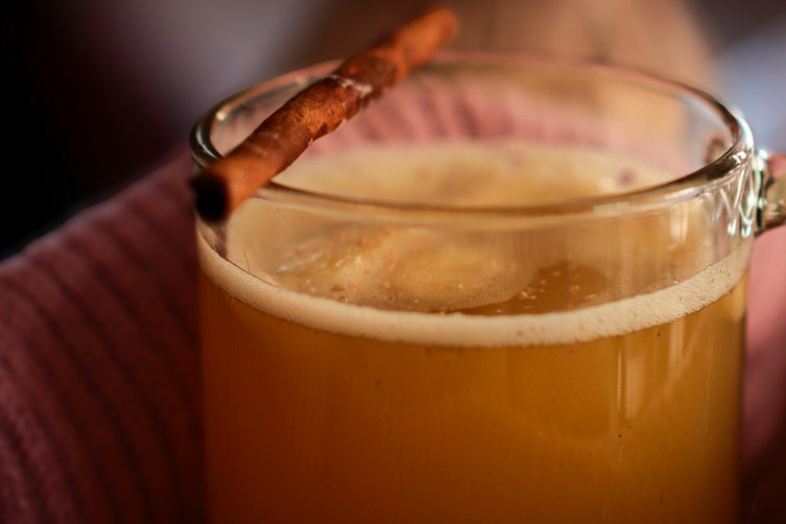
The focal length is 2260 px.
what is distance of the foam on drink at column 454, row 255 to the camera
Around 31.3 centimetres.
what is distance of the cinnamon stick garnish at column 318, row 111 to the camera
Around 32.2 centimetres.
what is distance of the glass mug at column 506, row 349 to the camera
Around 30.9 centimetres.
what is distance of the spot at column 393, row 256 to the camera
Around 31.5 centimetres.
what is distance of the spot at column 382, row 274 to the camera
Around 31.6 centimetres.
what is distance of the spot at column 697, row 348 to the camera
Around 33.0 centimetres.
